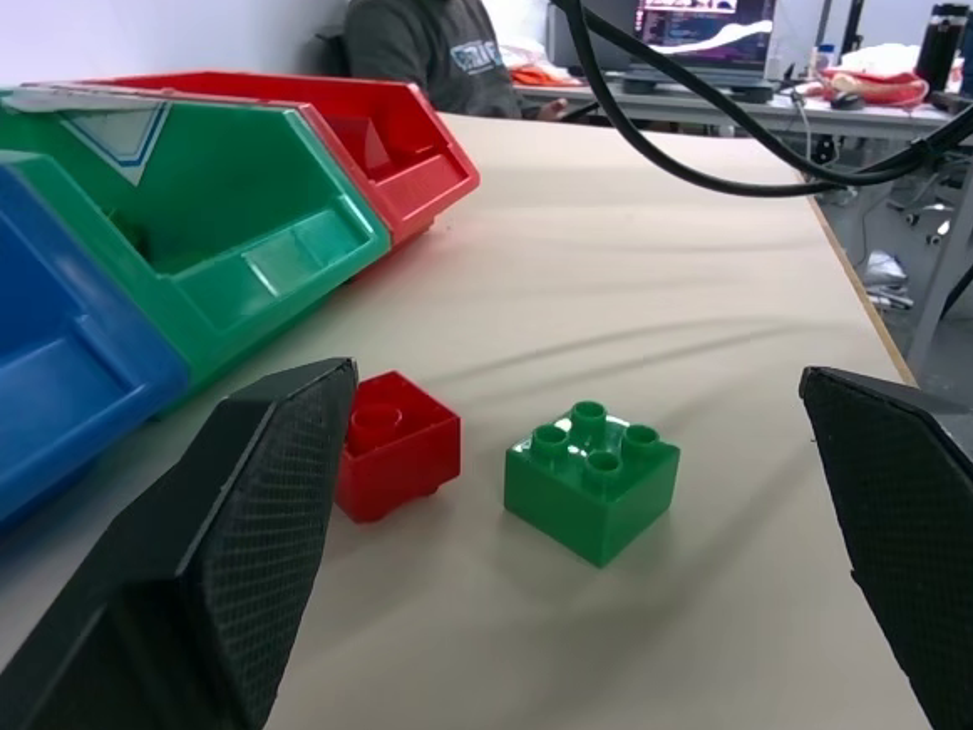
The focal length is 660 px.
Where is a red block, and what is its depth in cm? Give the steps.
Location: (404, 441)
Endpoints: (392, 510), (416, 386)
Size in pixels = √((416 - 392)² + (510 - 386)²) = 126 px
Physical size ≈ 3.4 cm
Distance from the camera = focal length · physical size / size in pixels = 660 · 3.4 / 126 = 17.8 cm
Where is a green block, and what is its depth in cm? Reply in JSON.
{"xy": [593, 476], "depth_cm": 15.7}
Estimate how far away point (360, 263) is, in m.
0.259
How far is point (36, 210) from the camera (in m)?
0.159
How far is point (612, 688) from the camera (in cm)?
13.1
